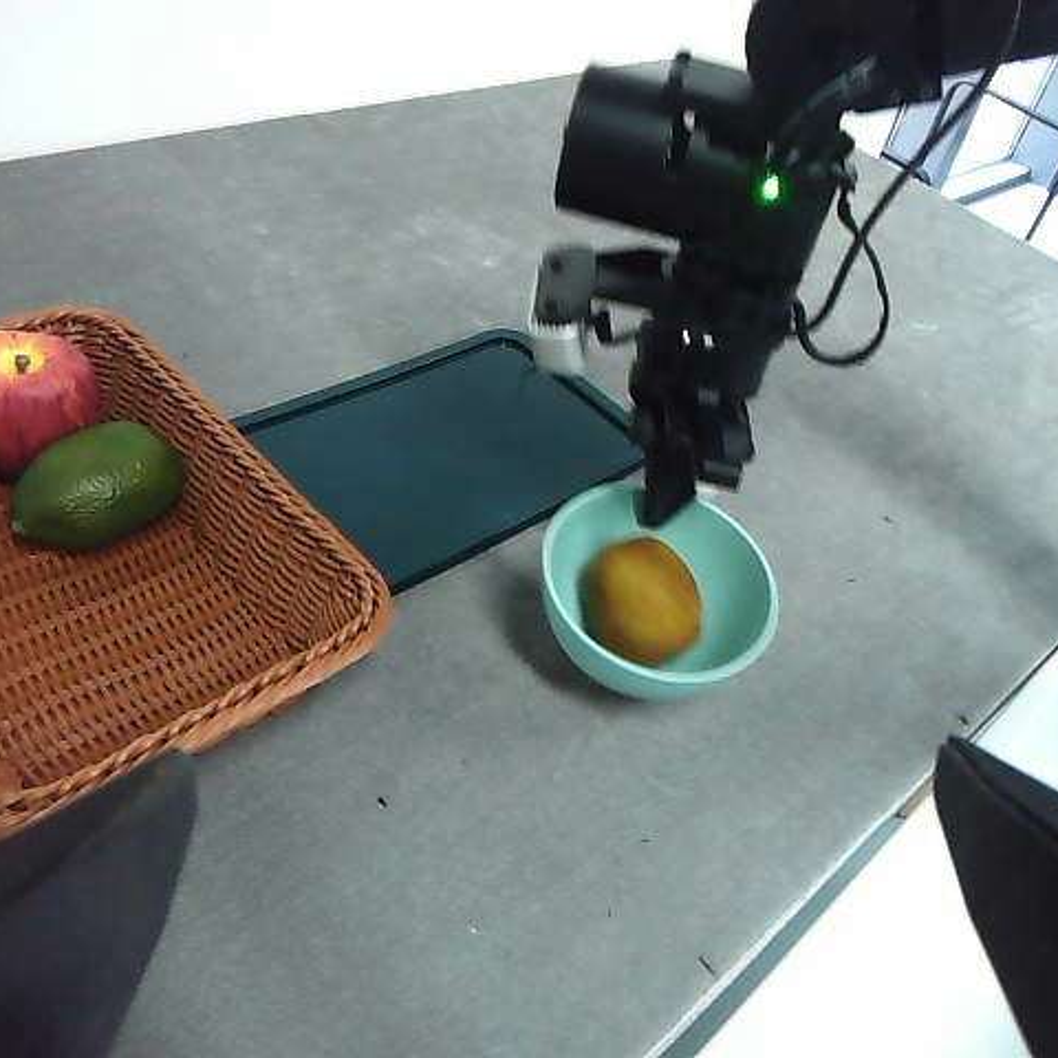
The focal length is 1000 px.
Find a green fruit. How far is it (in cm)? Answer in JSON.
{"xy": [109, 479], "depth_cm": 48.5}
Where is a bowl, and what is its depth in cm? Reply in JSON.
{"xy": [732, 571], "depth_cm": 53.3}
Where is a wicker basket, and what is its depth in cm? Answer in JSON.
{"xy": [20, 673], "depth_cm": 45.4}
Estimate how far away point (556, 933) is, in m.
0.425
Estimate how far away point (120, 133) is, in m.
0.829
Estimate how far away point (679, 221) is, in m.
0.422
